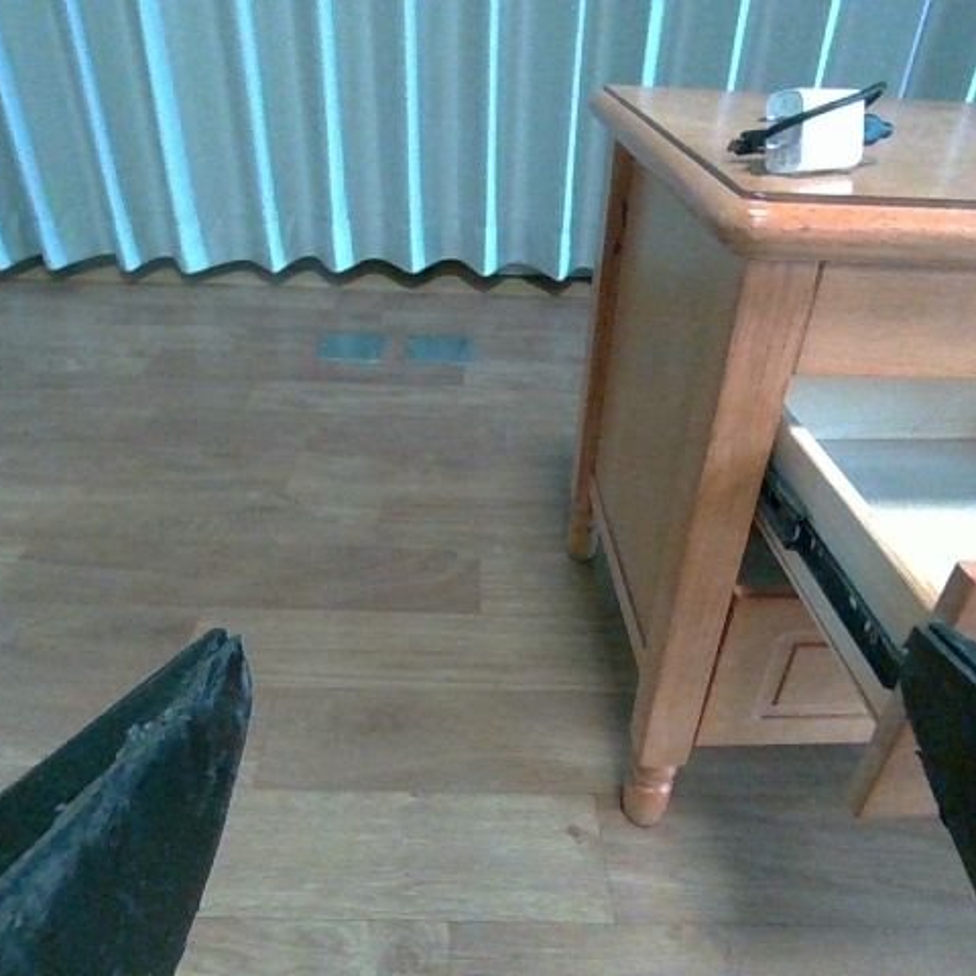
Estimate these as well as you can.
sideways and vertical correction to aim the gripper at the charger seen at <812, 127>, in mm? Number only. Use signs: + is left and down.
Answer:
[-146, -29]
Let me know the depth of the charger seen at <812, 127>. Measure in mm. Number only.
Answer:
388
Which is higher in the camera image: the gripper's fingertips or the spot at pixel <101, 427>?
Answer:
the spot at pixel <101, 427>
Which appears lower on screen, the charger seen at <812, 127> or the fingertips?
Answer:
the fingertips
